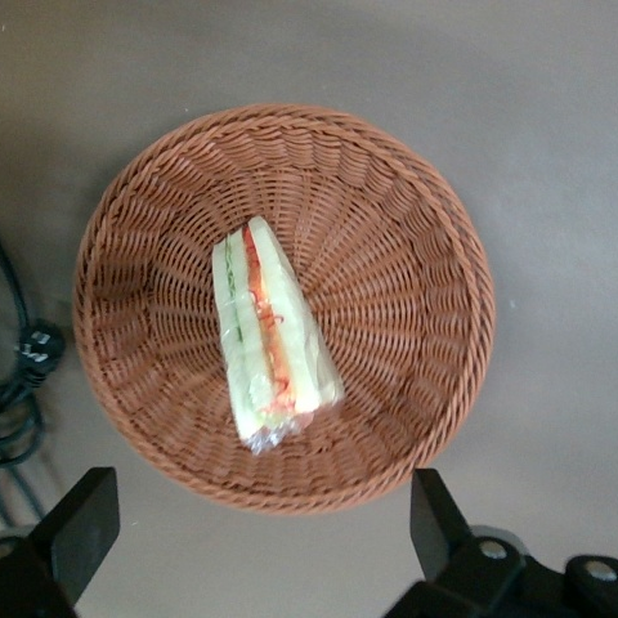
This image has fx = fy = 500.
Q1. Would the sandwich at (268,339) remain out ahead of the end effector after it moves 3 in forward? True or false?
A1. true

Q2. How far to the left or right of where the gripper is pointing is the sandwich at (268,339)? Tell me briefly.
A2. Estimate: 0.4 in left.

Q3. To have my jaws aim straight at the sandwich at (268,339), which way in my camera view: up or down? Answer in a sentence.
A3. Nudge it up.

